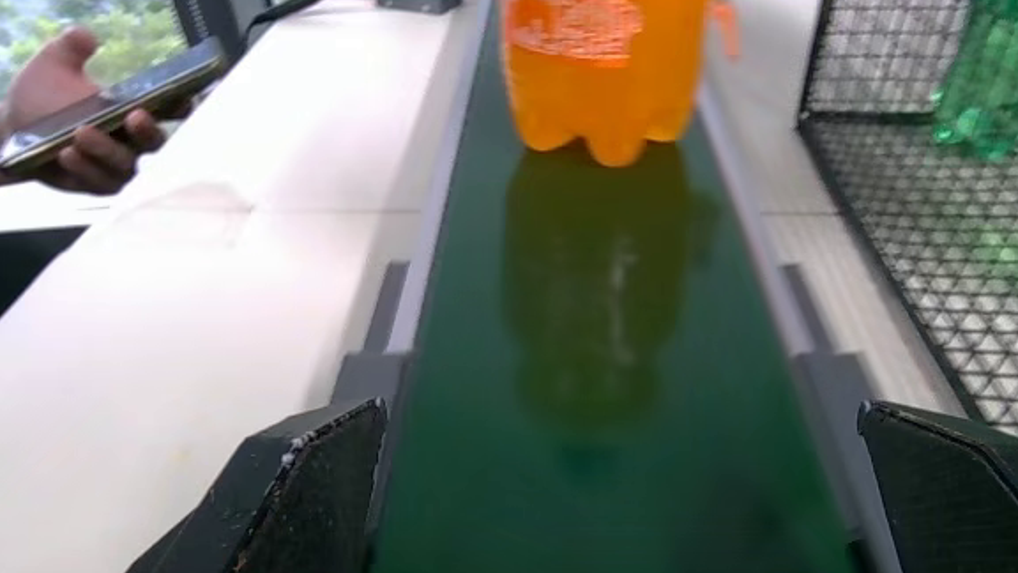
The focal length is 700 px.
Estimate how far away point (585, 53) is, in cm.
19.8
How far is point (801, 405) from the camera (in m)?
0.142
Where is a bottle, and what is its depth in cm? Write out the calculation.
Position in the image: (607, 46)
Edge pixels: (502, 54), (700, 54)
Span in pixels = 700 - 502 = 198 px
Physical span ≈ 5.9 cm
Depth = focal length × physical span / span in pixels = 700 × 5.9 / 198 = 20.9 cm
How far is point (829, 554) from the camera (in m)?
0.114
